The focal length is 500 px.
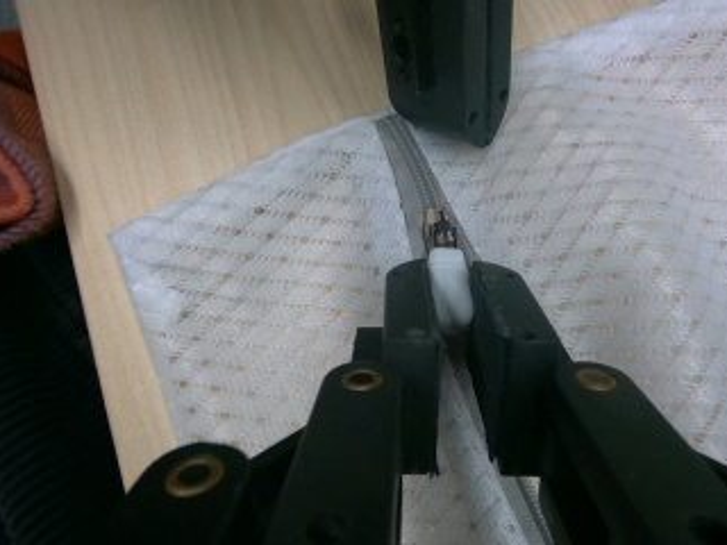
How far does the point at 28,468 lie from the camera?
0.412 feet

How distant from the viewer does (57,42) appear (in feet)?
0.492

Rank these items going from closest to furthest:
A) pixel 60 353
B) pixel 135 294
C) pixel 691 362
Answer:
pixel 691 362
pixel 135 294
pixel 60 353

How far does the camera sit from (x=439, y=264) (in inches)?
3.63

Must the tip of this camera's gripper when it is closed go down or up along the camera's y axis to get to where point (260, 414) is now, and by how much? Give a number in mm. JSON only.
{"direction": "down", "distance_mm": 27}

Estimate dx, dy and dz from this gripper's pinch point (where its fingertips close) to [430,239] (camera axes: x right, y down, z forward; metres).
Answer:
(-0.003, -0.014, -0.001)

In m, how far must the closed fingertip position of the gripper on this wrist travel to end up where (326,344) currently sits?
0.030

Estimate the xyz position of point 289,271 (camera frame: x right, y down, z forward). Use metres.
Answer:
(-0.018, 0.000, 0.124)

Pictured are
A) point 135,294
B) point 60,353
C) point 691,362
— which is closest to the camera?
point 691,362

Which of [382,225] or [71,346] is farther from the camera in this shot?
[71,346]

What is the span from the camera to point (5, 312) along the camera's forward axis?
145mm

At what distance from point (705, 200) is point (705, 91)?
0.031 metres

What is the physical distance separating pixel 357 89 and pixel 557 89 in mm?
53

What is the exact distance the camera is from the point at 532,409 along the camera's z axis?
70 mm

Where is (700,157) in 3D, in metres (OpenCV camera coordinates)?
(0.086, -0.029, 0.119)

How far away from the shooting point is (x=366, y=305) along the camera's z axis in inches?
4.72

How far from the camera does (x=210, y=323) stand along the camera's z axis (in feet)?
0.407

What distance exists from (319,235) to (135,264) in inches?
1.89

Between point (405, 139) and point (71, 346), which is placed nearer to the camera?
point (405, 139)

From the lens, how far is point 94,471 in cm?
13.0

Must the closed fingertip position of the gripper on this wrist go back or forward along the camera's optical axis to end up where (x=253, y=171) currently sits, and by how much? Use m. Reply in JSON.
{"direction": "forward", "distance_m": 0.021}

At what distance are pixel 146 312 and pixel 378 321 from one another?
58mm

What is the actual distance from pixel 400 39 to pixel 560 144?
0.164 ft

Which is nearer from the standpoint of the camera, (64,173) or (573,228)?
(573,228)

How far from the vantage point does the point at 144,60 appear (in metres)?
0.145

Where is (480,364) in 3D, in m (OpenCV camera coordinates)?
(0.020, 0.016, 0.083)

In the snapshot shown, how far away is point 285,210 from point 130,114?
54 mm
